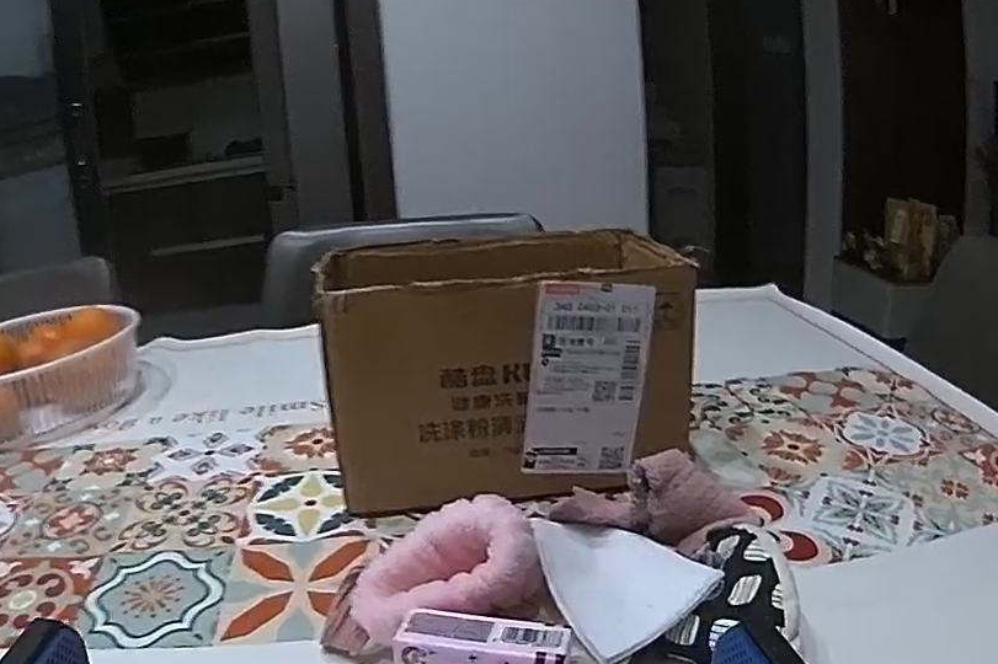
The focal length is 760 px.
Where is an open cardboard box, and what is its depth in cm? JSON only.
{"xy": [503, 368], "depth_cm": 44.5}
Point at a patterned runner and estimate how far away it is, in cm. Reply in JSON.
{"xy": [38, 546], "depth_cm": 48.1}
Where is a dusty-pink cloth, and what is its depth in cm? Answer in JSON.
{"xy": [661, 499], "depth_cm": 36.1}
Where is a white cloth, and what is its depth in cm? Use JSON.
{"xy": [614, 589], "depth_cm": 33.3}
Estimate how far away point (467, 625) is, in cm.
30.2
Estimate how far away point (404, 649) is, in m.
0.297
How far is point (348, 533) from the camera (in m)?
0.472
